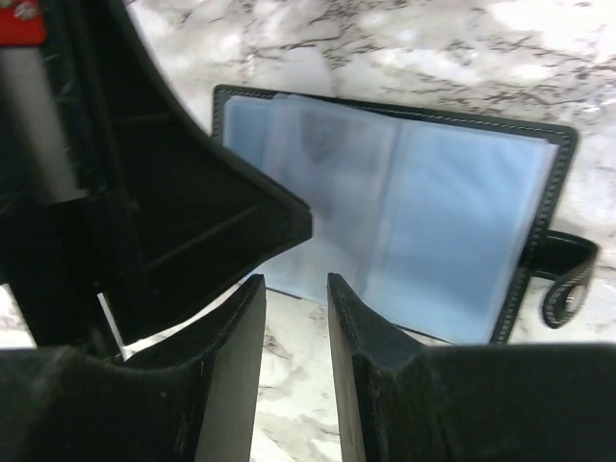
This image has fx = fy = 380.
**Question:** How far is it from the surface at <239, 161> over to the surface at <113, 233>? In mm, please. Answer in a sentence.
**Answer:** The real-world distance between the surface at <239, 161> and the surface at <113, 233> is approximately 47 mm.

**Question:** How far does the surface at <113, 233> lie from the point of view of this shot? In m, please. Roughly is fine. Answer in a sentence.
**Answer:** The surface at <113, 233> lies at roughly 0.09 m from the camera.

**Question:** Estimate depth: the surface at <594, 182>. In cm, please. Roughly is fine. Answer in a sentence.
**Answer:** The surface at <594, 182> sits 14 cm from the camera.

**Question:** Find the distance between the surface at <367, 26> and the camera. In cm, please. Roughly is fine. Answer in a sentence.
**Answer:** From where the picture was taken, the surface at <367, 26> is about 16 cm away.

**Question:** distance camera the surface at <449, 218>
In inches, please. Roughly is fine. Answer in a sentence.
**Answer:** The camera is separated from the surface at <449, 218> by 6 in.

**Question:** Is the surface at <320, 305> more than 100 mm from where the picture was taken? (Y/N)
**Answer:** Y

